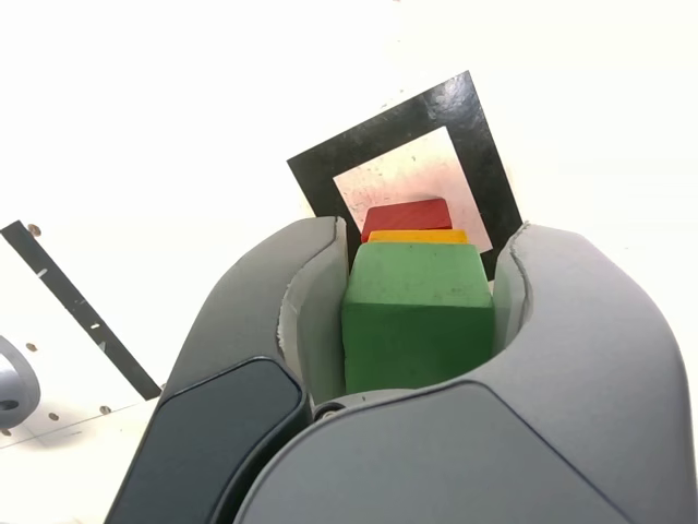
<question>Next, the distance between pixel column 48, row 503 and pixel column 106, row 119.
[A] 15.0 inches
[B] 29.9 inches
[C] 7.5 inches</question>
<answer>[A] 15.0 inches</answer>
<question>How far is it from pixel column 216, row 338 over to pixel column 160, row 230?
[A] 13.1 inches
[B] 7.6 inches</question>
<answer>[B] 7.6 inches</answer>
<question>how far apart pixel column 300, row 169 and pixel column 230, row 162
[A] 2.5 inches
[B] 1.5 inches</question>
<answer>[B] 1.5 inches</answer>
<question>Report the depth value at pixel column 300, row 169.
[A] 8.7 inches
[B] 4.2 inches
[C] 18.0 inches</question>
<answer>[A] 8.7 inches</answer>
